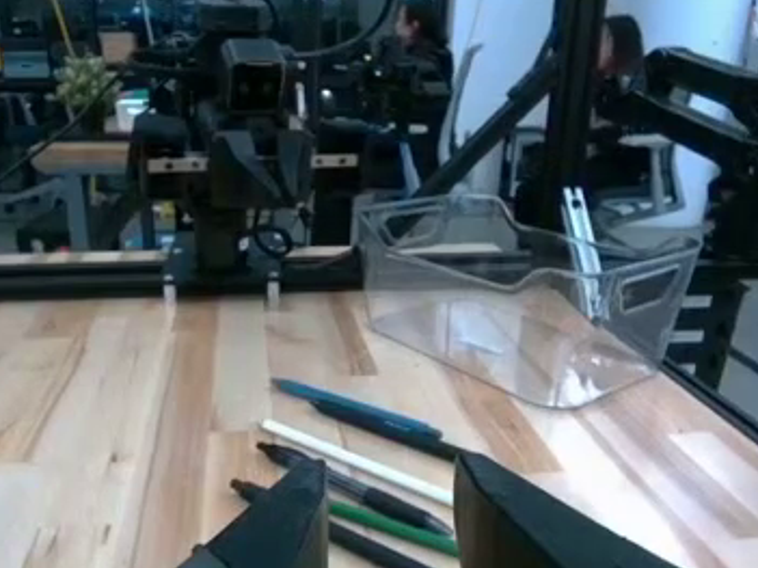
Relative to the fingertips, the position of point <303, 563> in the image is lower.
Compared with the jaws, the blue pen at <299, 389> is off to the left.
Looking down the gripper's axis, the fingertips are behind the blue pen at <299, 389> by 39.2 centimetres.
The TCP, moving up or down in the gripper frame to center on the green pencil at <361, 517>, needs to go 15.3 centimetres down.
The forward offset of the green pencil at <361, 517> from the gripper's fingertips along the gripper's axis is 23.6 centimetres.
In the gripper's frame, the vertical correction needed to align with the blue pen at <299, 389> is 14.1 centimetres down.
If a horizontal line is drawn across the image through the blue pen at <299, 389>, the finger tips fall below it.
